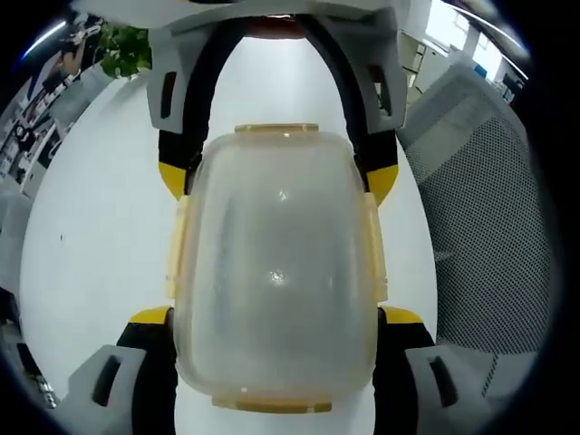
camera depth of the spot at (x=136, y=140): 248 mm
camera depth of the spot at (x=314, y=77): 294 mm
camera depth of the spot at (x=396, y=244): 167 mm
